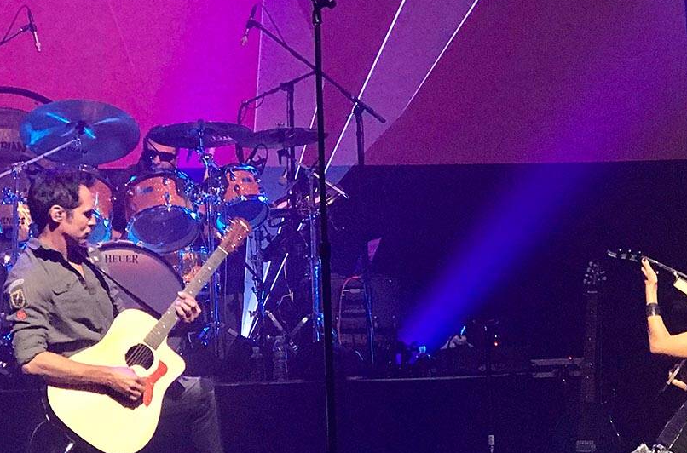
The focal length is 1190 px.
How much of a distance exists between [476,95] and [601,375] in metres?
2.11

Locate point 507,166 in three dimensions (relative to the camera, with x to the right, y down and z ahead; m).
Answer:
(1.19, -0.44, 8.54)

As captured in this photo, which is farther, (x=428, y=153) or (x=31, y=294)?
(x=428, y=153)

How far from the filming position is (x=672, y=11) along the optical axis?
7.92m

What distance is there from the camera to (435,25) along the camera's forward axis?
321 inches

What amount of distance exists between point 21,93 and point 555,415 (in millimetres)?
4375

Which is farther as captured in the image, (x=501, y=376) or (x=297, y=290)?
(x=297, y=290)

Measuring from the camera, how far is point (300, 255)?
8.44 meters

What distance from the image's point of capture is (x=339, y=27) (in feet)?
27.4

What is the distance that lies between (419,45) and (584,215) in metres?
1.73

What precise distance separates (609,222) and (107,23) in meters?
3.89

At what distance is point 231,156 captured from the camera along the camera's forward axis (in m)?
9.33

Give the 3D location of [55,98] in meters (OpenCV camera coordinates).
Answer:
(-2.06, -0.92, 8.61)

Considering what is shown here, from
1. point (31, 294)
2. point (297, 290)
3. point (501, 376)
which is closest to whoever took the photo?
point (31, 294)

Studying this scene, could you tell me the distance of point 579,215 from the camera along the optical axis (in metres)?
8.55

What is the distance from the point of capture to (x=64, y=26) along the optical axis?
8.55 metres

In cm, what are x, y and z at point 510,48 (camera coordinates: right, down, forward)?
(112, -120, 790)

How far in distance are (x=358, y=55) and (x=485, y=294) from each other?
2007mm

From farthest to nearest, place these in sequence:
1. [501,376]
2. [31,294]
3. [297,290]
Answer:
[297,290], [501,376], [31,294]

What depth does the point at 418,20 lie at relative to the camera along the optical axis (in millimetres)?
8222

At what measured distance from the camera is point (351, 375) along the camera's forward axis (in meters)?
7.24

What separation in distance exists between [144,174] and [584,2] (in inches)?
128
